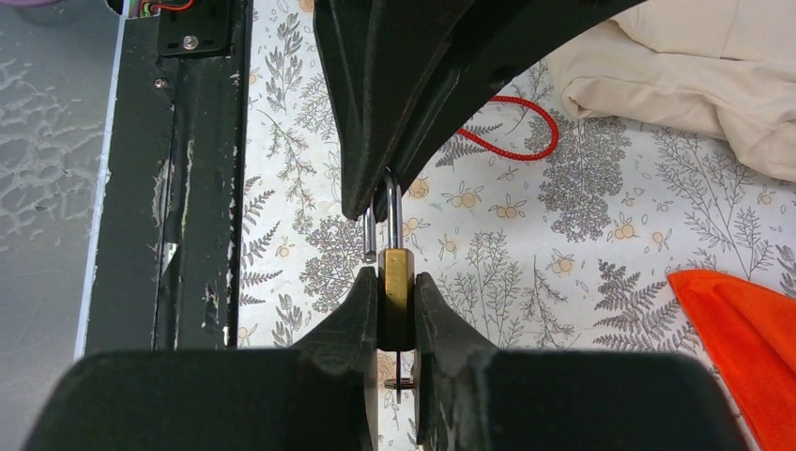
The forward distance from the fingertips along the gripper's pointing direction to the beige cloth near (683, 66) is 21.6 cm.
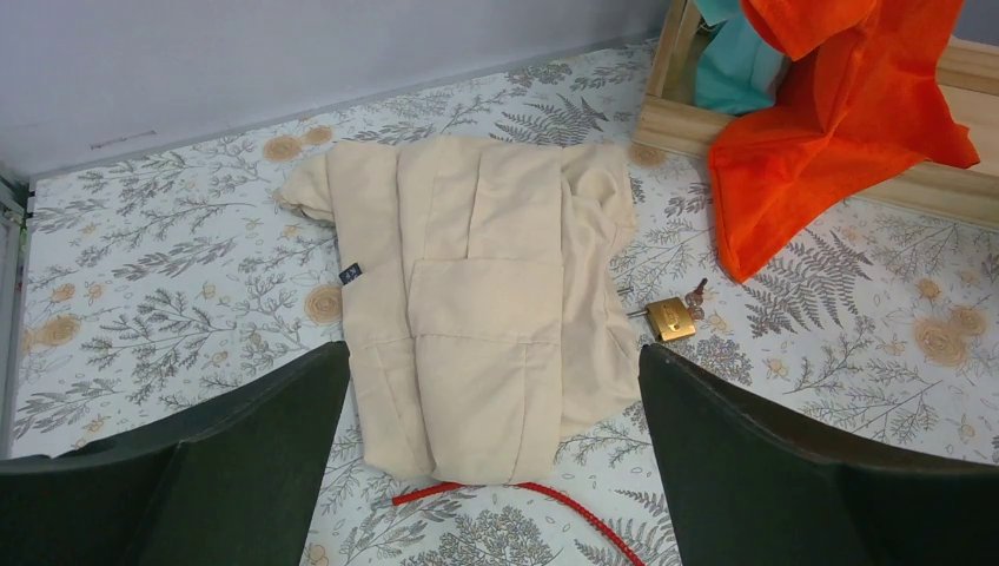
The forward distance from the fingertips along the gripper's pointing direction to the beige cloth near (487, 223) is 22.7 cm.
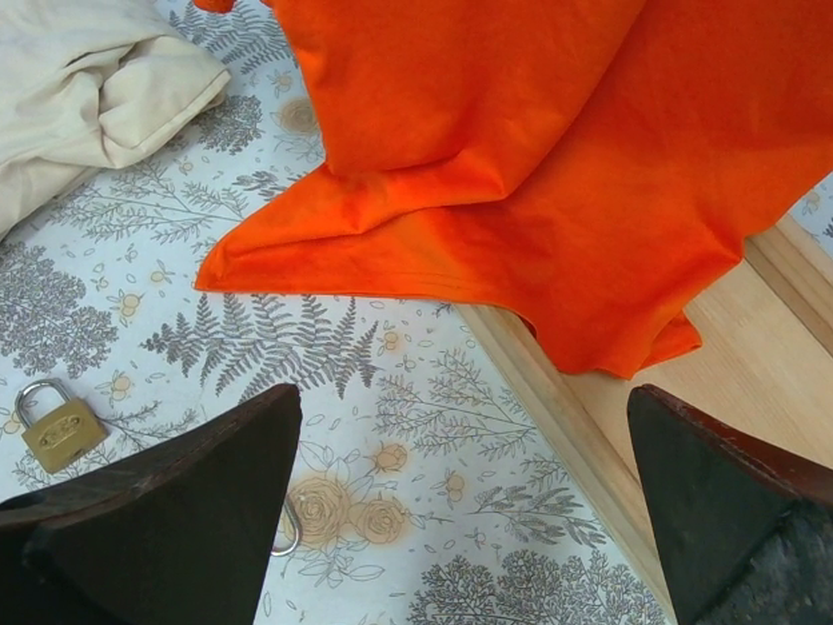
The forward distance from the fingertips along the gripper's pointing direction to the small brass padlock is 9.1 cm.
